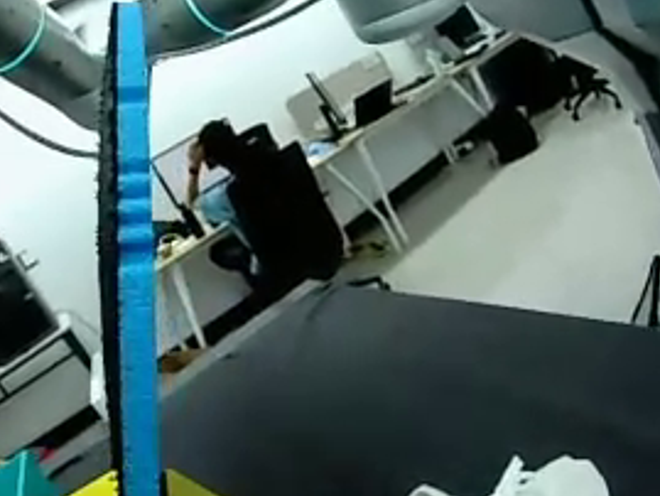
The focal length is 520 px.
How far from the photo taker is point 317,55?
12.556 feet

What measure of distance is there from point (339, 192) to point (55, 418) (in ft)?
8.19

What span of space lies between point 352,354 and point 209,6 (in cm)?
53.4

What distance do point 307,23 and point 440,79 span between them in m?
1.09

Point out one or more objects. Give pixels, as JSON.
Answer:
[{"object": "insole", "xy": [131, 217]}]

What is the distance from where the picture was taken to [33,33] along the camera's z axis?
1.453 feet

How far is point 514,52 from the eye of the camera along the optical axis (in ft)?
14.04

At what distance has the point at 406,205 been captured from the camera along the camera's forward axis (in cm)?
411.6

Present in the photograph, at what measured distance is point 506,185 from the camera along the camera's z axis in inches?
132.07

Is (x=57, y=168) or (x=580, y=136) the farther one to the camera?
(x=580, y=136)

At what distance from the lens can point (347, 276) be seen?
3366 millimetres

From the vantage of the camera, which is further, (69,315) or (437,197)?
(437,197)

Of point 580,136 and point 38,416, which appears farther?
point 580,136

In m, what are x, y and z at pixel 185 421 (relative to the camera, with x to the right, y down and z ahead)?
(-0.239, 0.300, 0.834)

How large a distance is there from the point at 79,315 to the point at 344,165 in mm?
2058

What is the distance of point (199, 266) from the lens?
3.24 m

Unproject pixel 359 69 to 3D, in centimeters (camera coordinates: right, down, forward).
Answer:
(29.4, -135.8, 389.4)

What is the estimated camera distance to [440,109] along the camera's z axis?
443.6 centimetres
